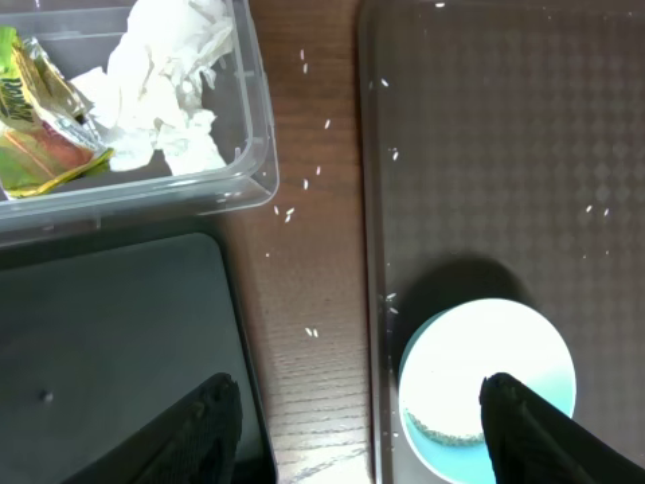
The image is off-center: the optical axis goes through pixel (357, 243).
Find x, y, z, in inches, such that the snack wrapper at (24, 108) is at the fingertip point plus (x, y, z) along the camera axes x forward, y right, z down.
(6.2, -7.7, -4.4)

